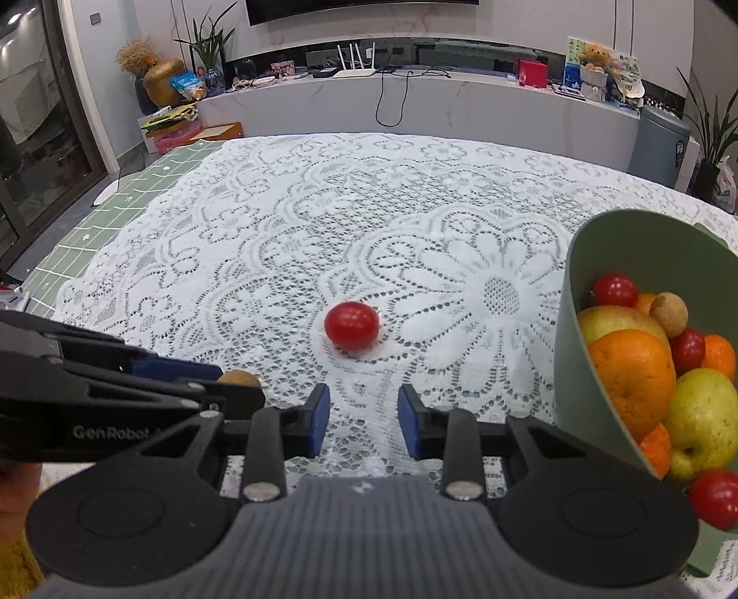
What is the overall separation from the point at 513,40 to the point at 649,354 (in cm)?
185.3

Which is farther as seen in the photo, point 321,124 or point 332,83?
point 321,124

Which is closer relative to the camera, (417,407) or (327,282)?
(417,407)

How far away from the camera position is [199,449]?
0.223 feet

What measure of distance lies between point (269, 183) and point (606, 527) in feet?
1.419

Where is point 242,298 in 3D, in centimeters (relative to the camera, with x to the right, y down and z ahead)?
(-9.4, -0.9, 25.8)

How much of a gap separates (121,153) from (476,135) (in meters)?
2.515

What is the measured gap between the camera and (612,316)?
14.2cm

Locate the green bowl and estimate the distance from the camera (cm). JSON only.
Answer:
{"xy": [569, 349], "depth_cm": 11.8}

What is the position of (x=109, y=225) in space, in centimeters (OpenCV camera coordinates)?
(-37.6, -12.6, 39.9)

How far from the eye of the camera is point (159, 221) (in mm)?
369

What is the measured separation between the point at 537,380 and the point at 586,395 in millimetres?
87

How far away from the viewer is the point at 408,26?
1305 mm

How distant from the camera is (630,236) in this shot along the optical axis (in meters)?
0.166

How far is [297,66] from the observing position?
166.7 cm

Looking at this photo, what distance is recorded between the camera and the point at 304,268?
27.2 cm

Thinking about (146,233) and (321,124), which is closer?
(146,233)

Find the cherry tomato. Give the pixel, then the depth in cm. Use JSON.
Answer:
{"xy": [352, 325], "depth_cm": 20.3}

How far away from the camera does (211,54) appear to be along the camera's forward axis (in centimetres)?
153.4
